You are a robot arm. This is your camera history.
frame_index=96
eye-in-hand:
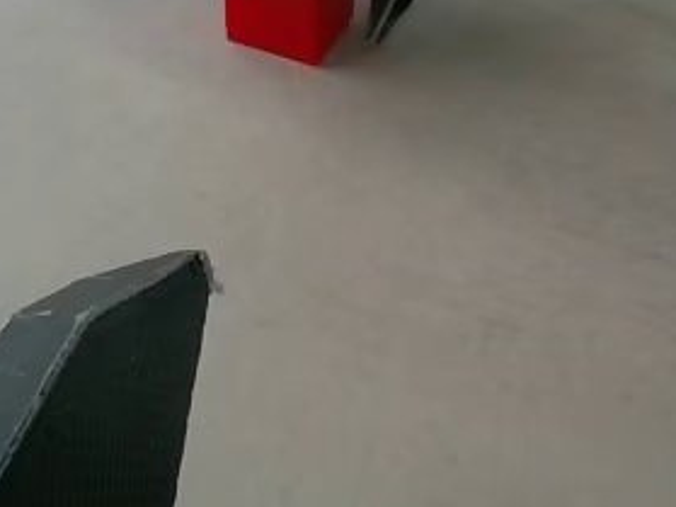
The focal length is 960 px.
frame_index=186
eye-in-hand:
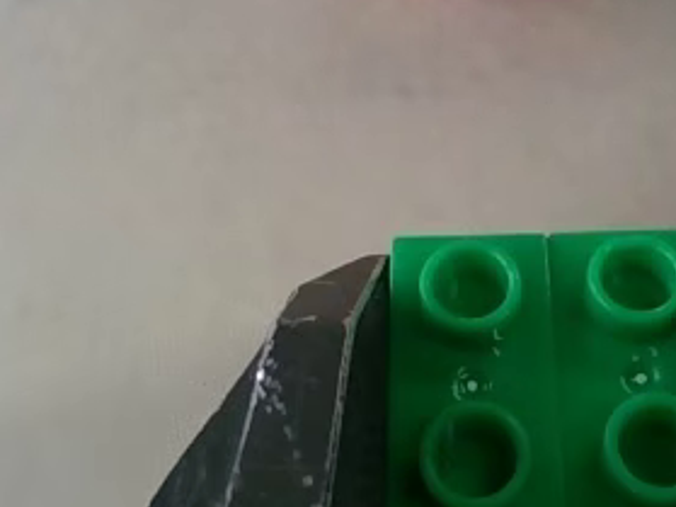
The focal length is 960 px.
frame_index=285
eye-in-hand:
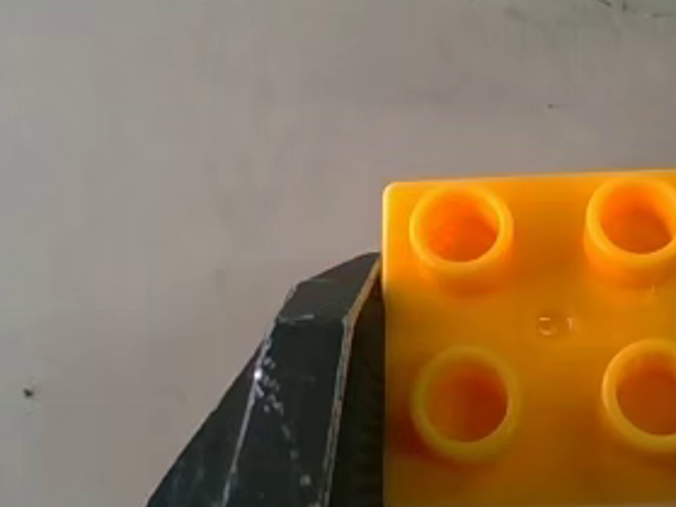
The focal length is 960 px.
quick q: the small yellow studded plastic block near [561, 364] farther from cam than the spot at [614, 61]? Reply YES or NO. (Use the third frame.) NO.
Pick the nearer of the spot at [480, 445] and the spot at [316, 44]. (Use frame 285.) The spot at [480, 445].
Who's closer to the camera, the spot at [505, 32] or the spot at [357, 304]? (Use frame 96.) The spot at [357, 304].
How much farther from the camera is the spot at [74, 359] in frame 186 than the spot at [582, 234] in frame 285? 4.2 cm.
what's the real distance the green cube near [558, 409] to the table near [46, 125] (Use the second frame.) 10.0 cm.
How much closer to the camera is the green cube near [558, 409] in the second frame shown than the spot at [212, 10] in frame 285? 6.4 cm.
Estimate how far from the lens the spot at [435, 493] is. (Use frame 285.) 8.5 cm.
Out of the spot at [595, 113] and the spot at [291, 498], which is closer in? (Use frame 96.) The spot at [291, 498].
